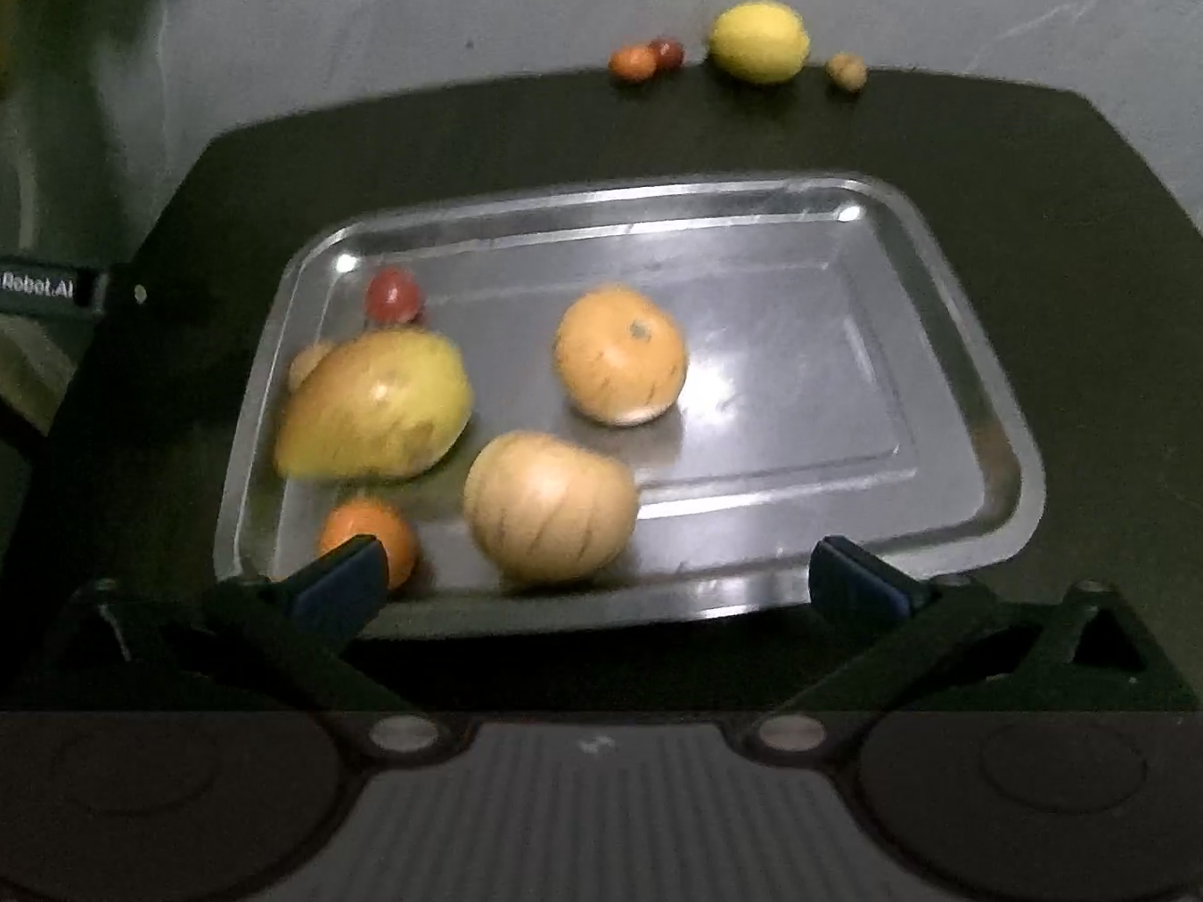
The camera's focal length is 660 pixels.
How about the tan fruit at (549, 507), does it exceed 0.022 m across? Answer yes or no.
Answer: yes
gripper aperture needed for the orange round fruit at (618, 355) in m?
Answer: 0.044
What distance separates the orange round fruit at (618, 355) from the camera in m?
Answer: 0.214
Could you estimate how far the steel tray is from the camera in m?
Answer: 0.253
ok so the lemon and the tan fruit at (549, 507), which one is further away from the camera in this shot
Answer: lemon
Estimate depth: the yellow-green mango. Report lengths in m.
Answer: 0.202
